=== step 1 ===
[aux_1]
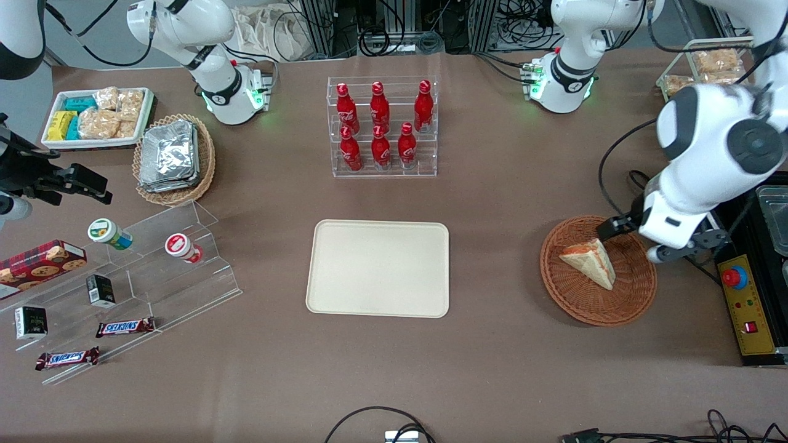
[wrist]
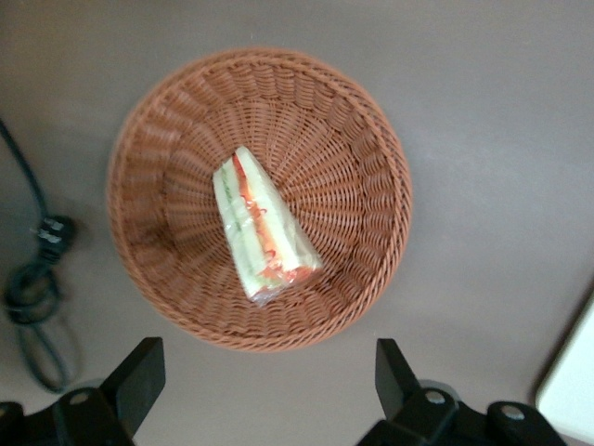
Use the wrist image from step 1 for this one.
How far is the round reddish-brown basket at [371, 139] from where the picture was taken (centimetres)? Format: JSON {"estimate_cm": 33.5}
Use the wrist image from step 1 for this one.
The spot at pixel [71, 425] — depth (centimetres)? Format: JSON {"estimate_cm": 9.2}
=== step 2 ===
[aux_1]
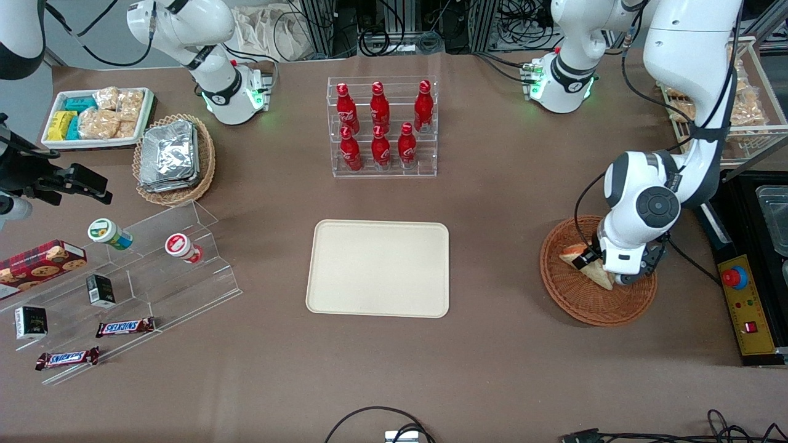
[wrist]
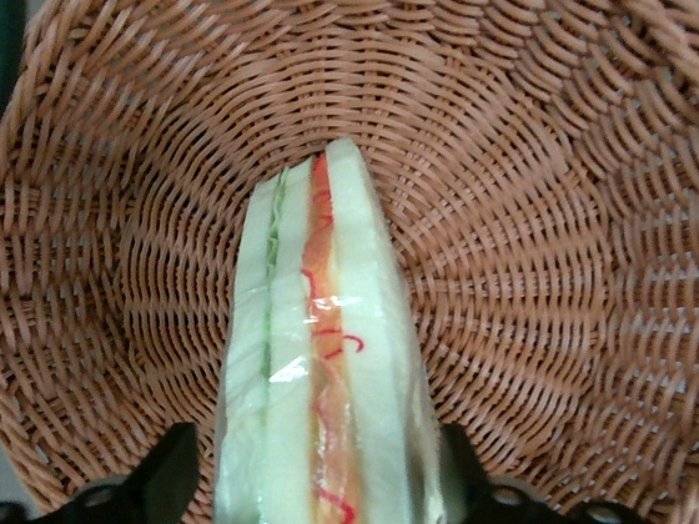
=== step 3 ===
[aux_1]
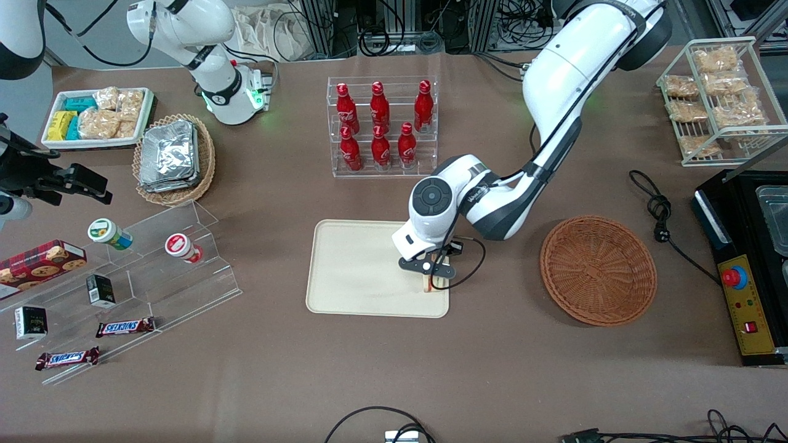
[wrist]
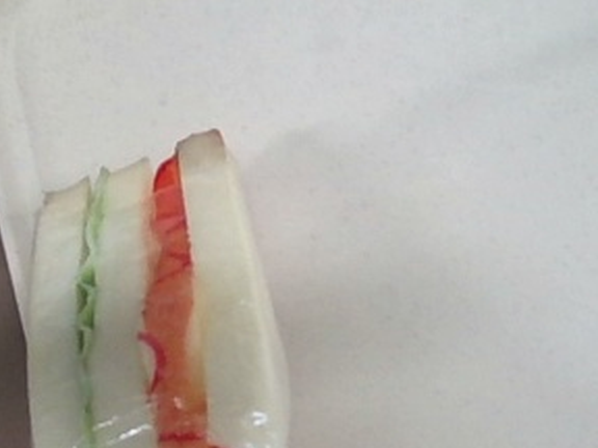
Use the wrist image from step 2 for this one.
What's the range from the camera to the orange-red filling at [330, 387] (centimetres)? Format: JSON {"estimate_cm": 11.9}
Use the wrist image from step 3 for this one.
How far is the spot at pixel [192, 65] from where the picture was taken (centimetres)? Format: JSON {"estimate_cm": 21.9}
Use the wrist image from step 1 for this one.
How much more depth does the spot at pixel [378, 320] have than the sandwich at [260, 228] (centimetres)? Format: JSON {"estimate_cm": 12.1}
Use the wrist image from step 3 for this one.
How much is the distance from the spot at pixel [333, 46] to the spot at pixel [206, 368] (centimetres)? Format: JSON {"estimate_cm": 10.5}
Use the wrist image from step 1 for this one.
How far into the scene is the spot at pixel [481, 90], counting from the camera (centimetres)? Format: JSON {"estimate_cm": 36.5}
